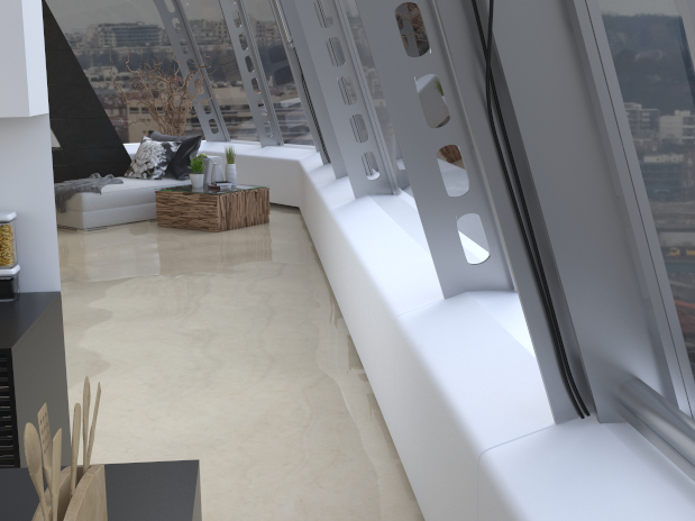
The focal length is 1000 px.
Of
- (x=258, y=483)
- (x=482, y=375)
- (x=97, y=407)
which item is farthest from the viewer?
(x=258, y=483)

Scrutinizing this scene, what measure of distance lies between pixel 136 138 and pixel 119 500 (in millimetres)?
12590

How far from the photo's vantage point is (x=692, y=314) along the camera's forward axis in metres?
2.33

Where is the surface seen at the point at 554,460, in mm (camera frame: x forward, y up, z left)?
(2492, -497, -511)

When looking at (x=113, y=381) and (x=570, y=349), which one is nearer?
(x=570, y=349)

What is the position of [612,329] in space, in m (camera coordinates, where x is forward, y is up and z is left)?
(2.56, -0.18, -0.67)

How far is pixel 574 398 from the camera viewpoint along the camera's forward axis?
2.65m

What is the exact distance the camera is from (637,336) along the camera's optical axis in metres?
2.57

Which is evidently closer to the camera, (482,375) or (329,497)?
(482,375)

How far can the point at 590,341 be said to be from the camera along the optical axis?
256 centimetres

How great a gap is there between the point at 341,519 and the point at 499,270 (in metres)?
1.22

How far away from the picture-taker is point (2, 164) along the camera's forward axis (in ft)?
11.9

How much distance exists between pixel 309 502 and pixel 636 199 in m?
1.99

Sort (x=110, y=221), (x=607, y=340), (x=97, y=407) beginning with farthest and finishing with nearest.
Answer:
(x=110, y=221)
(x=607, y=340)
(x=97, y=407)

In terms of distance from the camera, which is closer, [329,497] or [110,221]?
[329,497]

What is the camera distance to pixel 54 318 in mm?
3585

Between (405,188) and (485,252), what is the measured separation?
7.50 ft

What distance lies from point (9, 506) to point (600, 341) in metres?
1.48

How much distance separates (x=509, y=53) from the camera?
2.40m

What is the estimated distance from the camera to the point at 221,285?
312 inches

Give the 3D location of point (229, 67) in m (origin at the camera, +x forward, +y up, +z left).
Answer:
(13.51, 2.63, 1.61)

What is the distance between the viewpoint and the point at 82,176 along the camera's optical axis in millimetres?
12942

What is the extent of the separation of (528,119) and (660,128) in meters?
0.37
